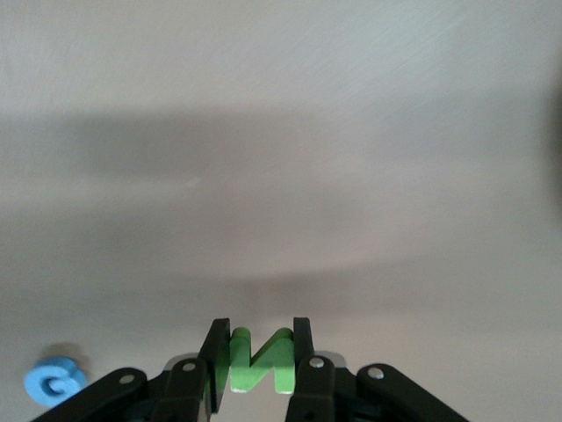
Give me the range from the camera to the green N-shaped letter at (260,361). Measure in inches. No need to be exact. 6in
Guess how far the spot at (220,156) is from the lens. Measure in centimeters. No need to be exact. 17cm
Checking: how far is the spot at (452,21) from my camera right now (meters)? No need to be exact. 0.15m
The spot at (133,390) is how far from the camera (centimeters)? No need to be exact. 10cm
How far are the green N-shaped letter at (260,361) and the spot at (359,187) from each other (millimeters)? 96mm
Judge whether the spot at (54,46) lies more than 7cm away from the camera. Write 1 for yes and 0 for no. 1
